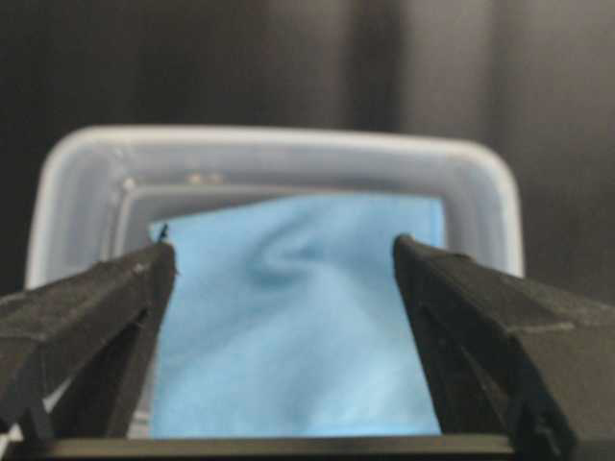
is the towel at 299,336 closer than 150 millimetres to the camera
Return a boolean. false
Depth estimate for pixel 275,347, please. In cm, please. around 29.0 centimetres
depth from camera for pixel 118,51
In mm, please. around 329 millimetres
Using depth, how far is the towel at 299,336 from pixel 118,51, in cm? around 18.0 centimetres
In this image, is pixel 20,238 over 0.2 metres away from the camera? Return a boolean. true
